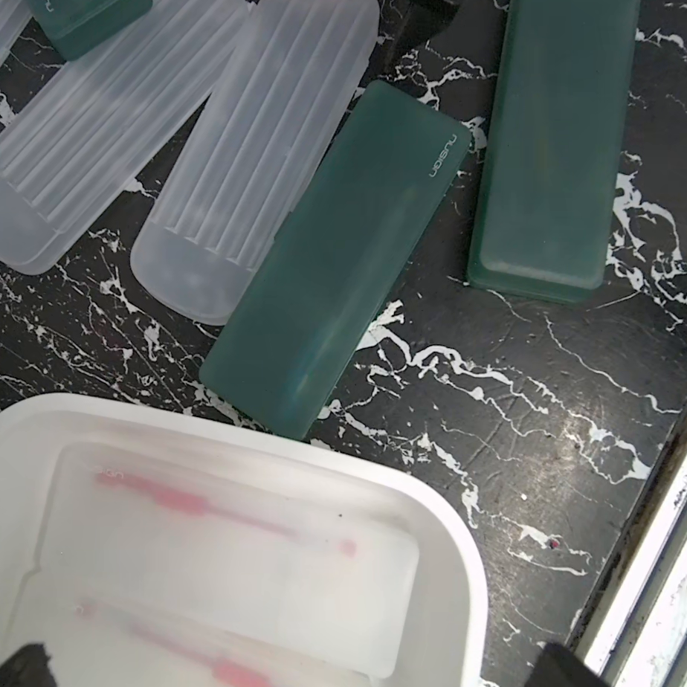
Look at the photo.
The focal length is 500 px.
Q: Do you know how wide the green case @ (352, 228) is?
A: 7.1 centimeters.
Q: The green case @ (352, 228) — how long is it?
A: 19.3 centimeters.
